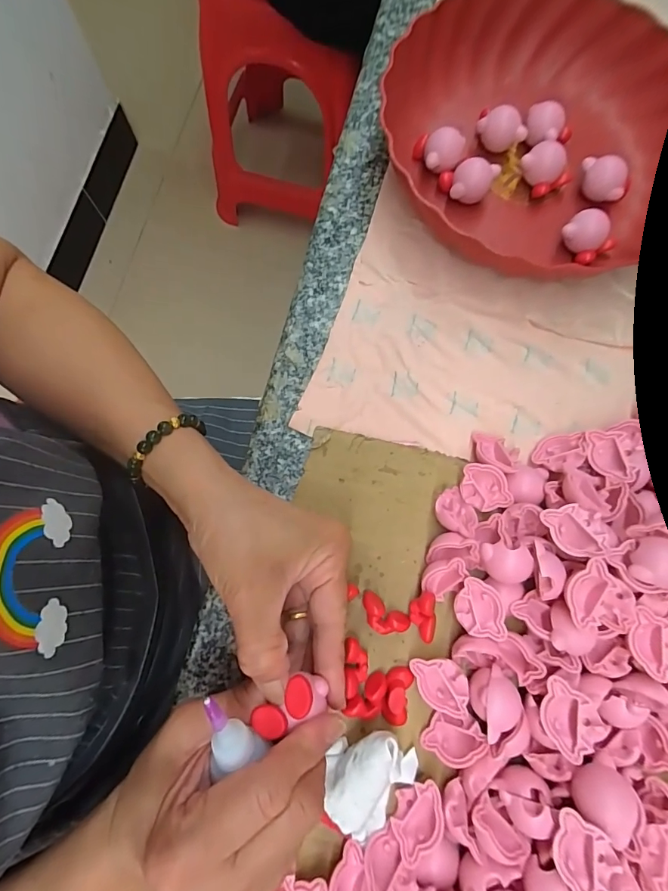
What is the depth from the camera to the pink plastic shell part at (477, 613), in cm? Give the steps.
Edge pixels: (479, 579), (479, 638)
Actual size across the view ~ 3.5 cm
Apparent size = 638 - 579 = 59 px
Focal length ~ 420 px
Depth = focal length * actual size / apparent size = 420 * 3.5 / 59 = 24.9 cm
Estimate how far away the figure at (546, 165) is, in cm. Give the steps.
Edge pixels: (543, 140), (542, 196)
Actual size across the view ~ 4.3 cm
Apparent size = sqrt((543 - 542)**2 + (196 - 140)**2) = 56 px
Depth = focal length * actual size / apparent size = 420 * 4.3 / 56 = 32.2 cm
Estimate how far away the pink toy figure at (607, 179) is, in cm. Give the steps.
Edge pixels: (605, 155), (605, 203)
Actual size across the view ~ 3.7 cm
Apparent size = 203 - 155 = 48 px
Depth = focal length * actual size / apparent size = 420 * 3.7 / 48 = 32.4 cm
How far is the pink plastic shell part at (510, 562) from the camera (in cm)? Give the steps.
Edge pixels: (480, 562), (534, 562)
Actual size across the view ~ 3.1 cm
Apparent size = 534 - 480 = 54 px
Depth = focal length * actual size / apparent size = 420 * 3.1 / 54 = 24.1 cm
